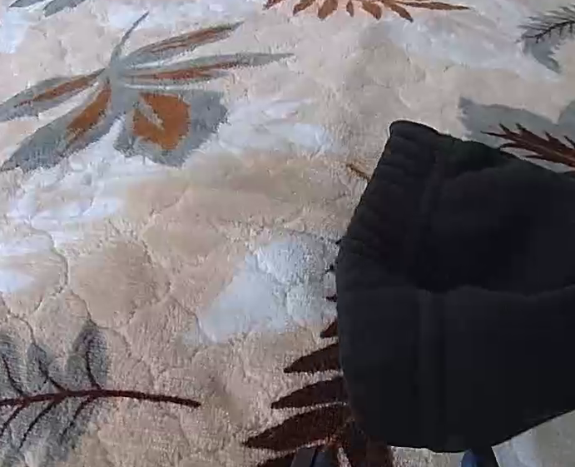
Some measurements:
As seen in the photo, which lies farther from the camera: point column 395, row 89 or point column 327, row 275?
It would be point column 395, row 89.
Can you tell how far point column 135, row 370 is from the camera (inches)? Round it.
About 7 inches from the camera.
What's the camera's distance to point column 179, row 372 (inches)? Round it.
Around 7 inches.
How far is point column 377, row 130 from me, looking through this camera (inches)? Round it.
Approximately 10 inches.
which one is more distant point column 483, row 191 or point column 194, row 102
That would be point column 194, row 102.
Between point column 135, row 370 and point column 194, row 102, how far is it (inches)? Round it.
It's about 6 inches.
How long would a straight line from point column 327, row 275 to point column 483, row 191 be (inches)? Round it.
3 inches or so.
